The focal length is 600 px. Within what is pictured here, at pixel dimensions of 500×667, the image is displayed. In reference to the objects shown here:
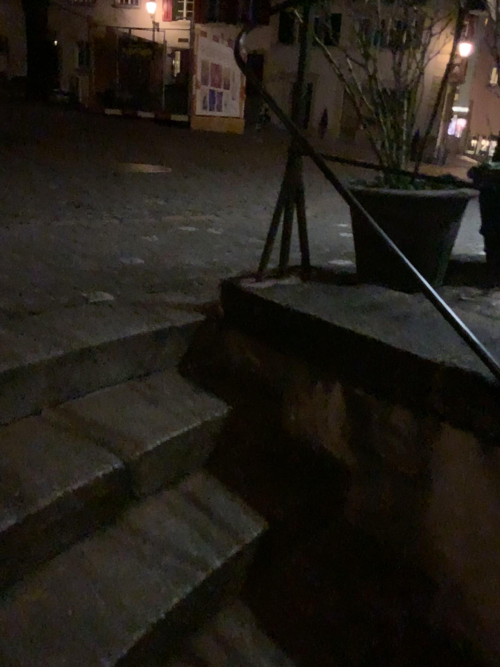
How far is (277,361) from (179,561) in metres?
0.77

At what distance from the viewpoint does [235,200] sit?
4.25 m

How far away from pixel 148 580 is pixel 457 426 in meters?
0.82

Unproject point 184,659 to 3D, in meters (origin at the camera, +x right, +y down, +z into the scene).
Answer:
(-0.15, 0.73, 1.34)

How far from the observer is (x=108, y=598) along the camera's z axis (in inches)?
50.5

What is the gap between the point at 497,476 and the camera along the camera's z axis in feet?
4.68

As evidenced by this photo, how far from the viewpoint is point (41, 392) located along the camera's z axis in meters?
1.64

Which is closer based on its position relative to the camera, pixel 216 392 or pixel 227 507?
pixel 227 507

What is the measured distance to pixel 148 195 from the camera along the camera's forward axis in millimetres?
4352

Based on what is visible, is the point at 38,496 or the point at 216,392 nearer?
the point at 38,496

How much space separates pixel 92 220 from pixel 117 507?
231 centimetres

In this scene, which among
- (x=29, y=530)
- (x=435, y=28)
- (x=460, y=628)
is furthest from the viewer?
(x=435, y=28)

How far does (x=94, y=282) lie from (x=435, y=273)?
1282mm

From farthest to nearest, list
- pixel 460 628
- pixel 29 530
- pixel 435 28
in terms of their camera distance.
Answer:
pixel 435 28 > pixel 460 628 > pixel 29 530

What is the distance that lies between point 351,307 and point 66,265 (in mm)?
1282

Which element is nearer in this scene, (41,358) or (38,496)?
(38,496)

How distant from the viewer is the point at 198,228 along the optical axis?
3.35 meters

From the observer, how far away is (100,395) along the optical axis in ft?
5.89

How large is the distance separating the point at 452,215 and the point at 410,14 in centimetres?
66

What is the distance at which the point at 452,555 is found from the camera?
5.13 feet

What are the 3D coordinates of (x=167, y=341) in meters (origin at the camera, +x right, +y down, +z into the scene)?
(-0.27, 0.03, 1.95)

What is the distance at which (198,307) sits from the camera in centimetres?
210

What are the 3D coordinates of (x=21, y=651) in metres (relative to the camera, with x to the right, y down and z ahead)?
(-0.43, 0.60, 1.14)
